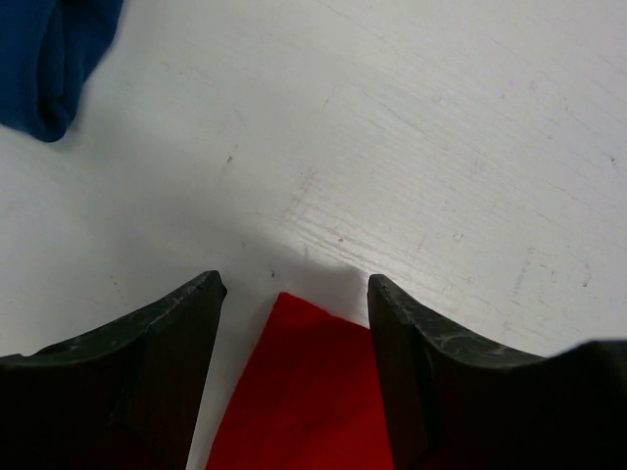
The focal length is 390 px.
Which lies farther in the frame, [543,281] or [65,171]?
[543,281]

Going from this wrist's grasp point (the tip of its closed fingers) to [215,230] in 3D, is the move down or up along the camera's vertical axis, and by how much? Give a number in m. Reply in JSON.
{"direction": "up", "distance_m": 0.020}

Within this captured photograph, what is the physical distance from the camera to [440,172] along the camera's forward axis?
0.17 meters

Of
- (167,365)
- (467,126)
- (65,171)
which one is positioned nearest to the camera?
(167,365)

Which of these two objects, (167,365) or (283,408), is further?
(283,408)

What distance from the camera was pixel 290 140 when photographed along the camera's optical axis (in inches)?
6.22

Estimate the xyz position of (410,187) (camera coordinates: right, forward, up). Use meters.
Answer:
(0.045, 0.166, 0.022)

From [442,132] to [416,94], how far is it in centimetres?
2.0

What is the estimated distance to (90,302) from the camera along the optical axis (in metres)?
0.15

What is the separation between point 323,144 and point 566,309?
5.33 inches

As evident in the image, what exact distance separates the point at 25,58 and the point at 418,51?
0.475ft

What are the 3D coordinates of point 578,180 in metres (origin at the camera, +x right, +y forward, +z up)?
(0.127, 0.178, 0.027)

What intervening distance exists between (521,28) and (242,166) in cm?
14.3

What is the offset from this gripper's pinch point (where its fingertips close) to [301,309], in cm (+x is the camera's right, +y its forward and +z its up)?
(0.3, 0.7, -1.2)

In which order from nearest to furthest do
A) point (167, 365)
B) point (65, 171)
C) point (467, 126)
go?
point (167, 365) < point (65, 171) < point (467, 126)

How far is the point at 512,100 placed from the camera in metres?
0.17

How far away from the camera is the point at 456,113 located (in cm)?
16.9

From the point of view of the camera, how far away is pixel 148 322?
0.09 metres

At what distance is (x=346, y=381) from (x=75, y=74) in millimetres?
153

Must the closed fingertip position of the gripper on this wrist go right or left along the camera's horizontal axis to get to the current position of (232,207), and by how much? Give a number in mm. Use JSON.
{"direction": "left", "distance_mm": 24}

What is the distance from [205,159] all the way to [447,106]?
107 mm

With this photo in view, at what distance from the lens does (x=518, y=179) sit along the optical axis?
173 mm

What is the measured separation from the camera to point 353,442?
0.522 ft

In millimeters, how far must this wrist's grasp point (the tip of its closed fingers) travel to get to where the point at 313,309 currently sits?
17

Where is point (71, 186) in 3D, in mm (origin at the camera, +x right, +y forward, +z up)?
(-90, 145, 20)

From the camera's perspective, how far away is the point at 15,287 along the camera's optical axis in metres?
0.14
